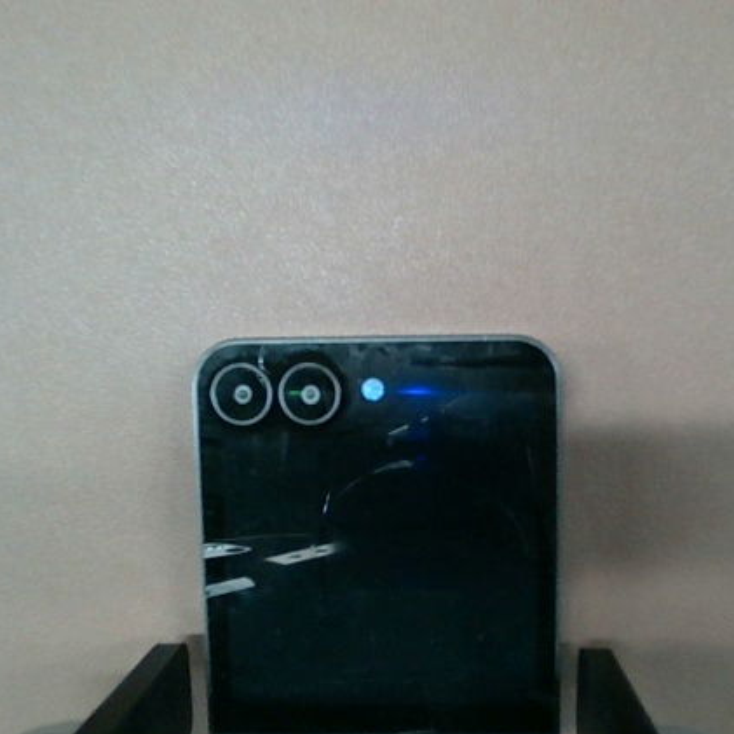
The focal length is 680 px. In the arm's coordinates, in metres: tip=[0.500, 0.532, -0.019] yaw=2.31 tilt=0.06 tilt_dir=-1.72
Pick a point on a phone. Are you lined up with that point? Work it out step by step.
Phone: pixel (380, 541)
Going straight down, the gripper lands at: (390, 666)
Gap right in the image: about 0.000 m
Gap up in the image: about 0.038 m
Image right, in the arm's axes = (cos(yaw), sin(yaw)) = (cos(2.31), sin(2.31)) = (-0.674, 0.739)
Image up, in the arm's axes = (-sin(yaw), cos(yaw)) = (-0.739, -0.674)
Move = gap right * image right + gap up * image up = 0.000 * (-0.674, 0.739) + 0.038 * (-0.739, -0.674) = (-0.028, -0.026) m
Goal = tip + move = (0.500, 0.532) + (-0.028, -0.026) = (0.472, 0.506) m
Length of the move = sqrt((-0.028)^2 + (-0.026)^2) = 0.038 m
Lined up (within 0.02 m)? 0.038 >= 0.02, so no
